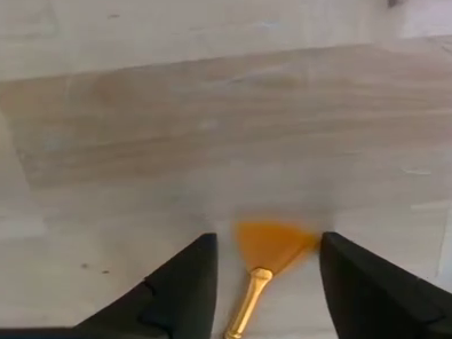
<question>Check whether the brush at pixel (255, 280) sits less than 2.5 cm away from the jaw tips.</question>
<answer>yes</answer>
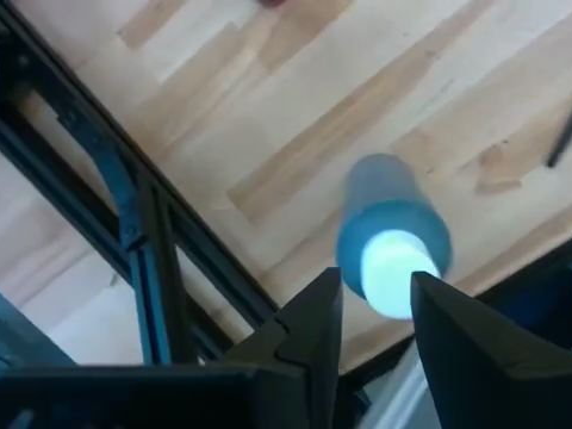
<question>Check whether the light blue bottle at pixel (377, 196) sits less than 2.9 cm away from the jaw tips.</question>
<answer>no</answer>
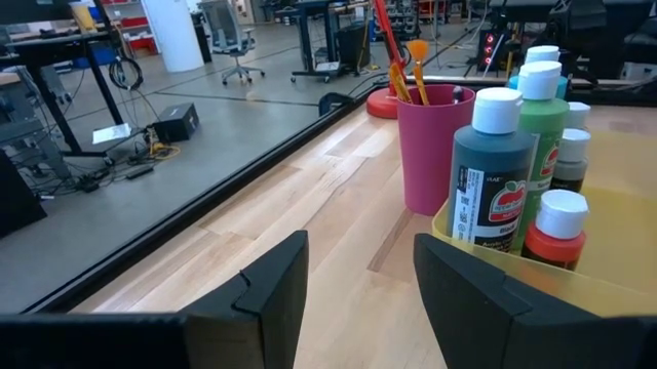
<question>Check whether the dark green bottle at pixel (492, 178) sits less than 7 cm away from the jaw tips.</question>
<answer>no</answer>
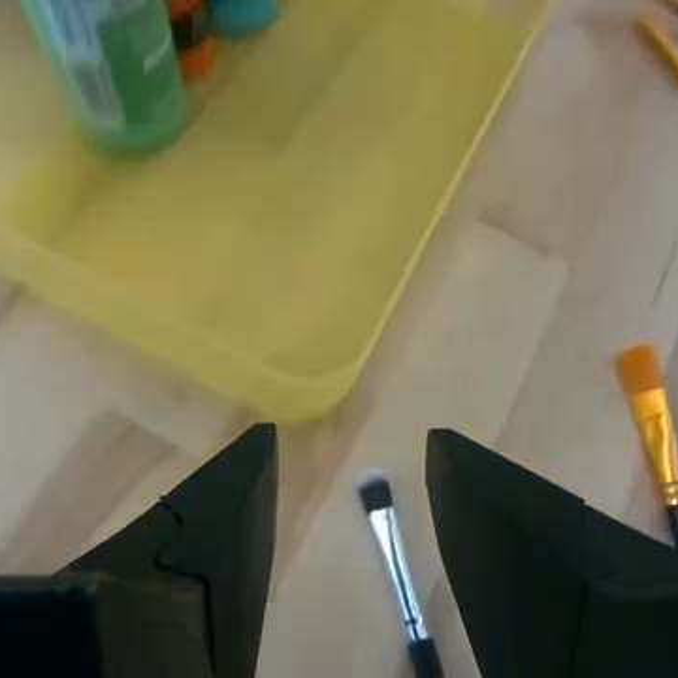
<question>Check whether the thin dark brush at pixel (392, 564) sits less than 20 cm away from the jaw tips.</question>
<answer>yes</answer>
